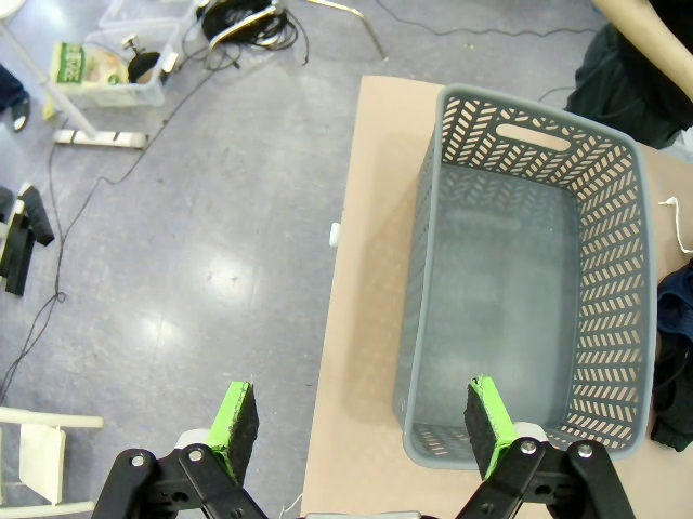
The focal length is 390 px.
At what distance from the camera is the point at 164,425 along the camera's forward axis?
1.124 meters

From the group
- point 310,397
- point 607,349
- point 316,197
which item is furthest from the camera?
point 316,197

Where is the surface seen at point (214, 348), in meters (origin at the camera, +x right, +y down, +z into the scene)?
(-0.424, 0.276, 1.191)

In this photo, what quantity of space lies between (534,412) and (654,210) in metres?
0.333

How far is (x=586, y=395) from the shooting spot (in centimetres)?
34.0

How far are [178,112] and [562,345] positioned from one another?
1514mm

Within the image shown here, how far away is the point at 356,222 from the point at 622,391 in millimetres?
315

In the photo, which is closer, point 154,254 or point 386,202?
point 386,202

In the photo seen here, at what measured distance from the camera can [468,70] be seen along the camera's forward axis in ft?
4.867

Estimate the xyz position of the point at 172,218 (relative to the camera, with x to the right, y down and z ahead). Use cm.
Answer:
(-61.4, -15.3, 128.5)

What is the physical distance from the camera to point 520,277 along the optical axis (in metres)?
0.395

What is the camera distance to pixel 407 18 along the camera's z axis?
5.057ft

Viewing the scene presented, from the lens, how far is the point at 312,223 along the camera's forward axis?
1.296 m

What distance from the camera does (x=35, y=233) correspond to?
1.190m

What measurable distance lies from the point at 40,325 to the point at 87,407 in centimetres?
37.5

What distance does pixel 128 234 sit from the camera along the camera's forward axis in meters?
1.267

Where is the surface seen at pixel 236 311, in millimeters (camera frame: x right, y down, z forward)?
(-355, 158, 1221)

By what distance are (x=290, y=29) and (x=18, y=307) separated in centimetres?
164.4

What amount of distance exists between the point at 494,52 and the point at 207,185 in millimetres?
1366

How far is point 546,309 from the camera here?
38.8cm

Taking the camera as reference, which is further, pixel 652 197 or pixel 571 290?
pixel 652 197

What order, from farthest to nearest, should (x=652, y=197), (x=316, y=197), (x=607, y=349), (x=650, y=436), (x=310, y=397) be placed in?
1. (x=316, y=197)
2. (x=310, y=397)
3. (x=652, y=197)
4. (x=650, y=436)
5. (x=607, y=349)
